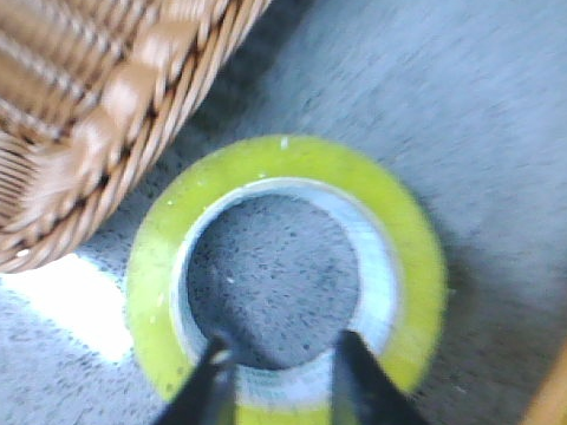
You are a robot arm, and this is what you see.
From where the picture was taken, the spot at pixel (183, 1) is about 8.3 in away.
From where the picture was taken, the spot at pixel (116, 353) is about 9.5 in away.
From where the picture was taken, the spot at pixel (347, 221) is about 9.3 in away.
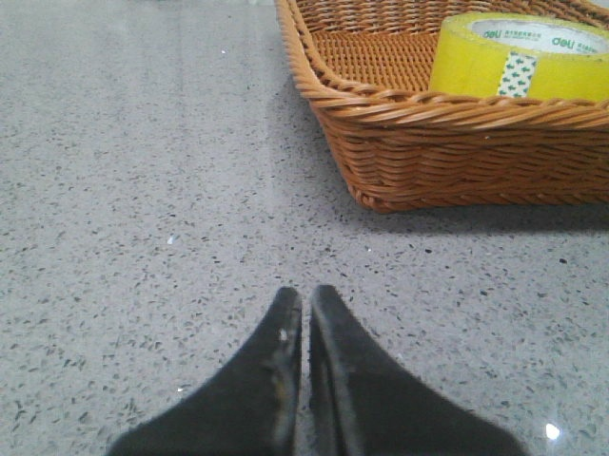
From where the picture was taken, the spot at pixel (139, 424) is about 5.5 in away.
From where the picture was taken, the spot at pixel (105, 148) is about 10.7 in away.
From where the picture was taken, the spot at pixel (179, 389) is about 5.8 in away.
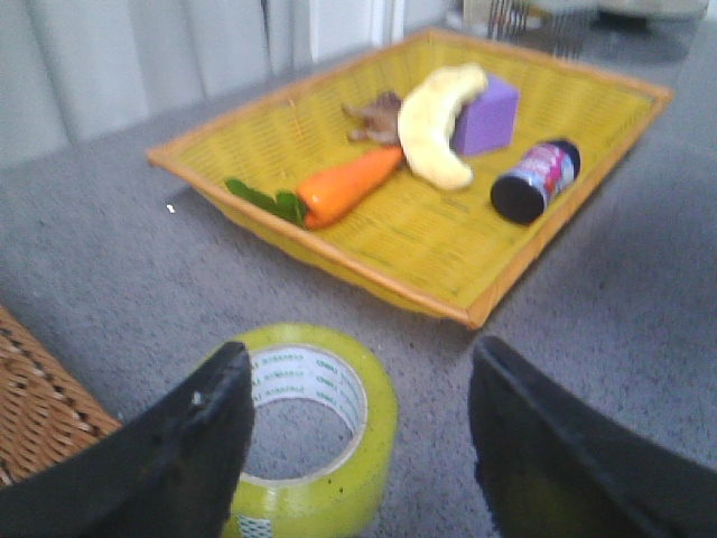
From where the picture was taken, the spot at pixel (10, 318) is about 11.4 in away.
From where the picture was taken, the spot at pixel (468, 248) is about 17.5 in away.
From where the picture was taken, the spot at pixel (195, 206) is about 19.0 in away.
